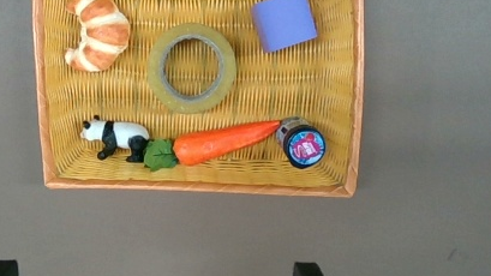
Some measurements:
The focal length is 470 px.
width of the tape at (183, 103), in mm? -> 109mm.
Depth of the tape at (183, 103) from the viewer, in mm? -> 591mm.
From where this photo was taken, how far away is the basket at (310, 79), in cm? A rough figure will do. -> 62cm.
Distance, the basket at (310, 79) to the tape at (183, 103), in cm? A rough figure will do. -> 18cm.
